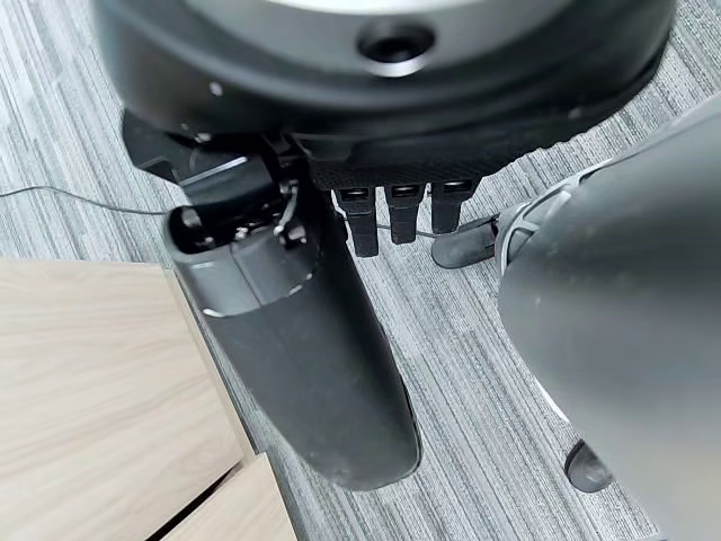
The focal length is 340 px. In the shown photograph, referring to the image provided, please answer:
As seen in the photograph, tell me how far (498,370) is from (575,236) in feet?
1.67

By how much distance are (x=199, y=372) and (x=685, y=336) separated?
0.67m

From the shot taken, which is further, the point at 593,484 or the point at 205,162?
the point at 593,484

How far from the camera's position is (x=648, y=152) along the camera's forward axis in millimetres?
112

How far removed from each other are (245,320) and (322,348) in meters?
0.02

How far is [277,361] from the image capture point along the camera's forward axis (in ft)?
0.25

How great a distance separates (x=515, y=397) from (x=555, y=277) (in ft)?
1.74

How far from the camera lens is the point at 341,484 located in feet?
0.33

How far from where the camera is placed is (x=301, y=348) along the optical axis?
0.245ft

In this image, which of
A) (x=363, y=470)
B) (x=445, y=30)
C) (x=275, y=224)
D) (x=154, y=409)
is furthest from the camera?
(x=154, y=409)

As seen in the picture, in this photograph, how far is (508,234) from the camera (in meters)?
0.36

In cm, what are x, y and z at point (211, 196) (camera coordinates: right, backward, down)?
(-2.8, -6.4, -1.6)

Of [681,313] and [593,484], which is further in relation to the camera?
[593,484]

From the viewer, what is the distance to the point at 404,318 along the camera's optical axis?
60.8cm

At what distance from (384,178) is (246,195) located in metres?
0.03

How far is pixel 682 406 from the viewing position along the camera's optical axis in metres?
0.07

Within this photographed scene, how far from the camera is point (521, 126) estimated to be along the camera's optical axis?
0.05 meters

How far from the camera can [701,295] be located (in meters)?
0.07

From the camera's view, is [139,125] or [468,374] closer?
[139,125]

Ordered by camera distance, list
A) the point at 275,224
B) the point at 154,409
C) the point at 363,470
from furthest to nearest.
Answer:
the point at 154,409 → the point at 363,470 → the point at 275,224

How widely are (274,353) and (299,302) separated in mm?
13

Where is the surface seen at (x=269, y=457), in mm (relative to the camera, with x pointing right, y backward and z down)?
(-172, -653, 337)

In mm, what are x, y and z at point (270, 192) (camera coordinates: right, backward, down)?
(-17, -65, -17)
